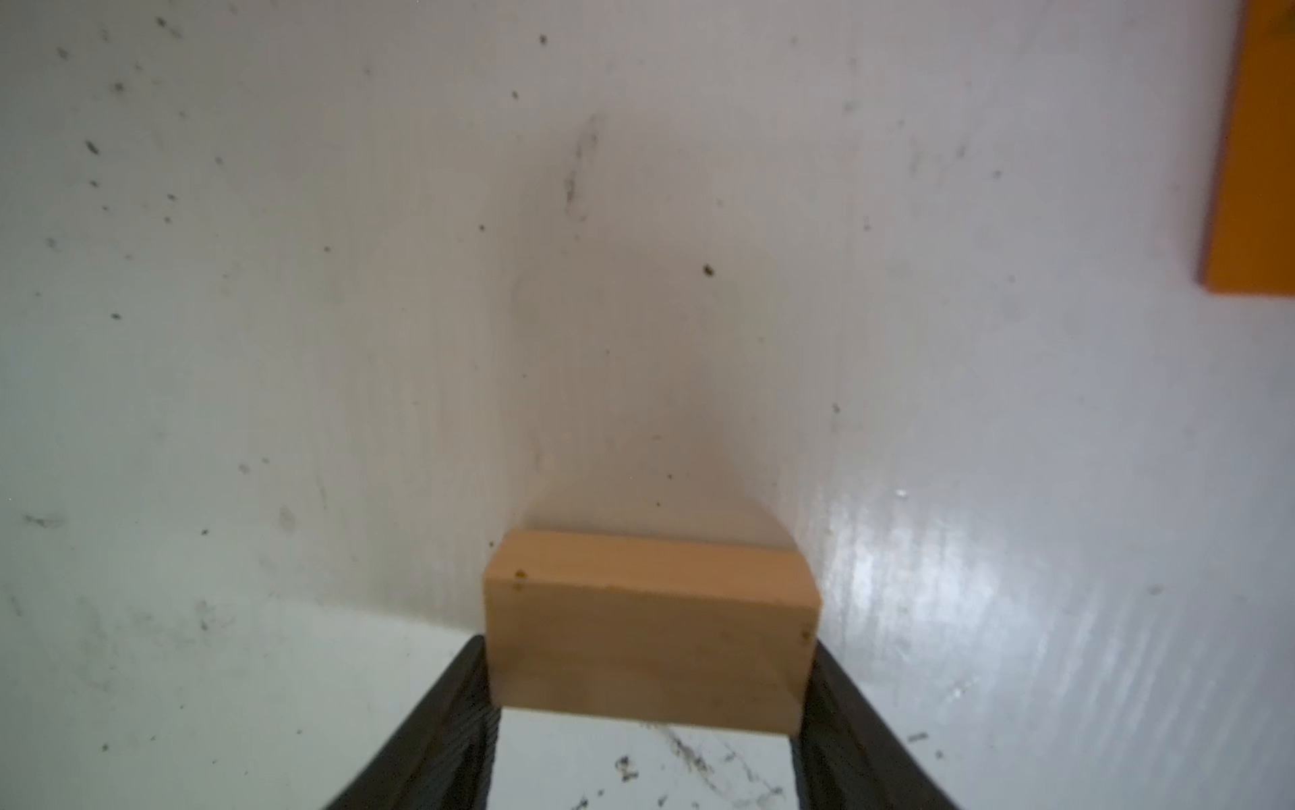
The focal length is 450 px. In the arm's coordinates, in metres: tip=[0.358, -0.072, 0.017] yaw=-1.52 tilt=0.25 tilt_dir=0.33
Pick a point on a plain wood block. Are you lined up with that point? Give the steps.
Plain wood block: at (658, 631)
Where the gripper would land: (646, 658)
Gap right in the picture ≈ 0.003 m
Gap up in the picture ≈ 0.016 m
Picture right, in the arm's axes = (cos(yaw), sin(yaw)) = (cos(-1.52), sin(-1.52)) = (0.051, -0.999)
Picture up, in the arm's axes = (-sin(yaw), cos(yaw)) = (0.999, 0.051)
Move = gap right * picture right + gap up * picture up = 0.003 * (0.051, -0.999) + 0.016 * (0.999, 0.051) = (0.016, -0.002) m
Goal = tip + move = (0.358, -0.072) + (0.016, -0.002) = (0.374, -0.074) m
Distance to move = sqrt(0.016^2 + (-0.002)^2) = 0.016 m
Lined up (within 0.02 m)? 0.016 < 0.02, so yes
